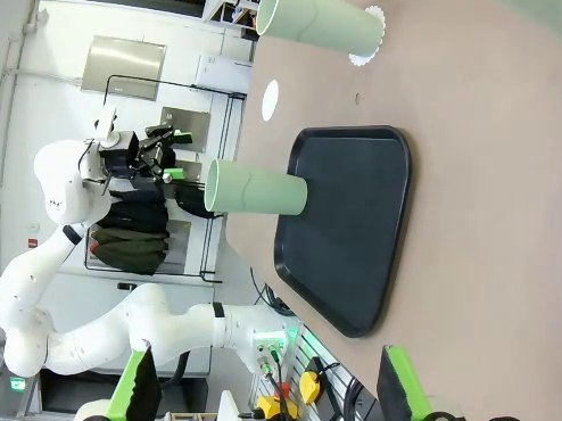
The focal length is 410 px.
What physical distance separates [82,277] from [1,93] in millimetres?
2131

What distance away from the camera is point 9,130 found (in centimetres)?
365.9

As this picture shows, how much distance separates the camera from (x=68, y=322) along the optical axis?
3948mm

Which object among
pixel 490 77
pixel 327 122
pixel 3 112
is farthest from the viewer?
pixel 3 112

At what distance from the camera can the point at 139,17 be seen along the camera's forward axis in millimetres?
3896

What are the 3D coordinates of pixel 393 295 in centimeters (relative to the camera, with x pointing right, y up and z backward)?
(12.8, -9.4, -45.0)

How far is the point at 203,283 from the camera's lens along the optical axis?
4463 millimetres

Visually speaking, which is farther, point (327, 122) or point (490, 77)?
point (327, 122)

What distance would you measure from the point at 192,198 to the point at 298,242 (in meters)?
3.556

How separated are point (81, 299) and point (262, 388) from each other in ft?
12.027

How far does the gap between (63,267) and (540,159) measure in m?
4.418

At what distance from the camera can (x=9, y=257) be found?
386.7 centimetres

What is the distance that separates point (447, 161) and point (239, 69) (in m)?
3.981

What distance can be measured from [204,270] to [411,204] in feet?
13.825

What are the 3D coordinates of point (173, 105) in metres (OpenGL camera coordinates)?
(-1.109, 1.115, -4.142)

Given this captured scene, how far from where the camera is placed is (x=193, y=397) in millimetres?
4754

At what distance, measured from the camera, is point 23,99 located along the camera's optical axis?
12.002 ft

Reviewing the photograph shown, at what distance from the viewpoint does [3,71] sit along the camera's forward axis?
10.986ft

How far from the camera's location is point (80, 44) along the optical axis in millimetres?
3758

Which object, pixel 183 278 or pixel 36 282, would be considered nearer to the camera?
pixel 36 282

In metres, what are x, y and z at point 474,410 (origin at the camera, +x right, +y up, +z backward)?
(0.175, -0.172, -0.308)

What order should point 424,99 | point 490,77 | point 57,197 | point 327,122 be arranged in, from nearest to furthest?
point 490,77, point 424,99, point 327,122, point 57,197

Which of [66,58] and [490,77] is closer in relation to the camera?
[490,77]
